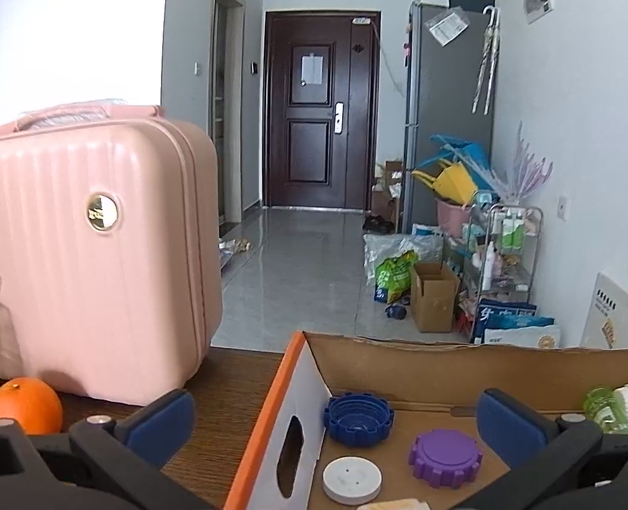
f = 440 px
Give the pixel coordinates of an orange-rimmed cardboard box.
274,411
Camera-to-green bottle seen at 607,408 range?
29.7 cm
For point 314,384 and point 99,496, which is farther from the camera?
point 314,384
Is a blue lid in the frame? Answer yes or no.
yes
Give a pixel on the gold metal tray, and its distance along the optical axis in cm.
not in the image
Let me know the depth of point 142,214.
28.7 cm
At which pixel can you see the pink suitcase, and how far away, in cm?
66,256, 29.8 cm
